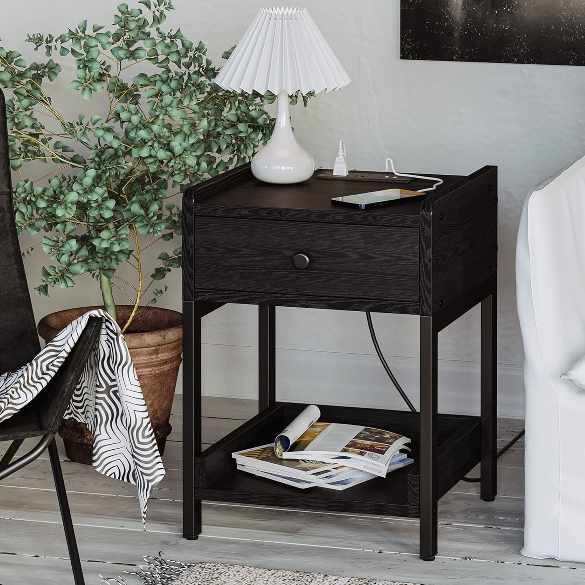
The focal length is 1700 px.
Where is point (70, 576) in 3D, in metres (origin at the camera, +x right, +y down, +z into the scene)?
(-0.42, 0.53, 3.19)

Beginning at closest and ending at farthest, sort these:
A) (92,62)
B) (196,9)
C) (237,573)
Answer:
(237,573) < (92,62) < (196,9)

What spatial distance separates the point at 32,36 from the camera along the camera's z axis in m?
4.31

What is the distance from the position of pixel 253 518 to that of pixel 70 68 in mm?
1734

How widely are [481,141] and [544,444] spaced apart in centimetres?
145

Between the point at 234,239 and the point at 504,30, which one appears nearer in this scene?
the point at 234,239

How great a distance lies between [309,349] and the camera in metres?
4.79

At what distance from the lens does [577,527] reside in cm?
313

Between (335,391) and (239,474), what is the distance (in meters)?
1.28

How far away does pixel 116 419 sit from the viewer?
121 inches

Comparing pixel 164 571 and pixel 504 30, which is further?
pixel 504 30

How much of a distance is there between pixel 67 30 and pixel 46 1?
0.39ft

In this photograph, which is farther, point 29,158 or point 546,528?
point 29,158

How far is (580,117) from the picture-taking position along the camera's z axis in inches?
168

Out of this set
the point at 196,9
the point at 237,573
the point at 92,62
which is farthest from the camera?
the point at 196,9

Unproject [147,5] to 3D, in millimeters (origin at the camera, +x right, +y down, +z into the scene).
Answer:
(-328, -651, 3850)

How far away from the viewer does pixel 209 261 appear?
10.7 ft

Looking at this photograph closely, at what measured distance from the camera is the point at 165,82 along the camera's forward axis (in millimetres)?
3795

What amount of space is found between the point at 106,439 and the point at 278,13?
0.96 metres

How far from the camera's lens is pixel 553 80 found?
4244 millimetres

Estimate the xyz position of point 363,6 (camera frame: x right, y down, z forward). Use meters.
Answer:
(0.18, -0.74, 4.41)

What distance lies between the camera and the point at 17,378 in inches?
116

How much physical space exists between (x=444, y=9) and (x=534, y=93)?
312 mm
